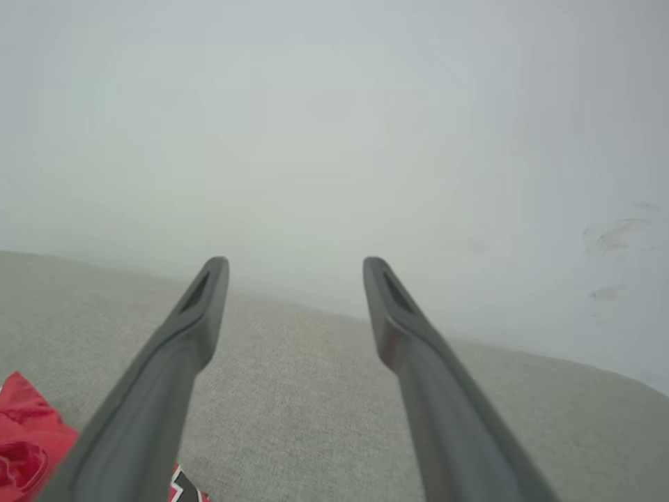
Seen from the camera, the spot at pixel 527,247 lies at a depth of 573 mm.
Relative to the camera, the spot at pixel 196,440 sits at a depth of 256 mm.
The distance between the lens and the spot at pixel 15,265 is 504 mm.
In camera coordinates, the spot at pixel 533,49 has a depth of 483 mm.
The real-world distance between the spot at pixel 527,247 and the spot at pixel 636,93 is approximately 244 mm.
